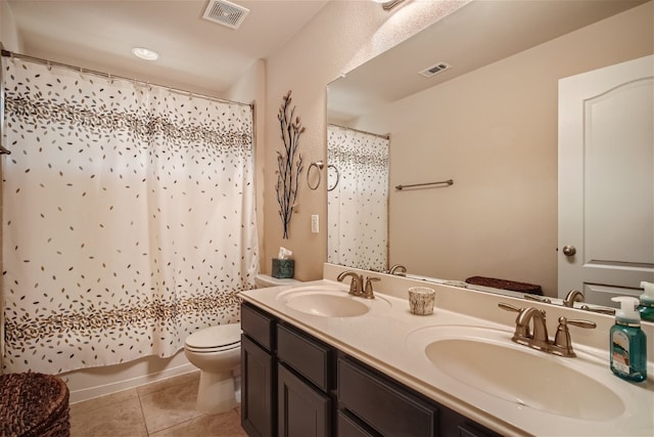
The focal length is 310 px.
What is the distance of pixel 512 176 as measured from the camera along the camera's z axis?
109 cm

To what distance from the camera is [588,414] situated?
0.70 metres

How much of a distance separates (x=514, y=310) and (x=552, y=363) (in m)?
0.17

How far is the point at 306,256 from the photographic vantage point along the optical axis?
7.04 feet

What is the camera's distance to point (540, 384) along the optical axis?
0.82m

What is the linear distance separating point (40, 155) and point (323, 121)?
1769mm

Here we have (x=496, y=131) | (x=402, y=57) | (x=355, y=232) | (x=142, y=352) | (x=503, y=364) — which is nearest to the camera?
(x=503, y=364)

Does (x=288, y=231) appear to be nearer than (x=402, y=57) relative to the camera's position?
No

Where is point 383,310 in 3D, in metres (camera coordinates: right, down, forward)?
(0.24, 0.39, 1.28)

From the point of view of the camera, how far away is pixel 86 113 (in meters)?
2.03

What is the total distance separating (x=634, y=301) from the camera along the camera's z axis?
73 cm

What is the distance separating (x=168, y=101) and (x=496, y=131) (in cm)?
226

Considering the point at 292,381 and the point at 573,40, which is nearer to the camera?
the point at 573,40

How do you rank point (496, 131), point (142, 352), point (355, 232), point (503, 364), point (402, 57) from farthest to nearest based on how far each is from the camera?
point (142, 352)
point (355, 232)
point (402, 57)
point (496, 131)
point (503, 364)

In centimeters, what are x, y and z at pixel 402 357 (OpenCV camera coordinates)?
(20, 38, 83)

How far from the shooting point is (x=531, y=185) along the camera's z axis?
1040 millimetres

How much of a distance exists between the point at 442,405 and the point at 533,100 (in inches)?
38.9

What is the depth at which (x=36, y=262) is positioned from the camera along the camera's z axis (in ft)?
6.14

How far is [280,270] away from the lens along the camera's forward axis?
2.22 m

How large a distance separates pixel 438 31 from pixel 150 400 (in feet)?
9.08

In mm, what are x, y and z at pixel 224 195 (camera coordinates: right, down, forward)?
(-857, -188, 2547)

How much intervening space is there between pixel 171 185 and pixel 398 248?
178 centimetres

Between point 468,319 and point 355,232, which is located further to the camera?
point 355,232
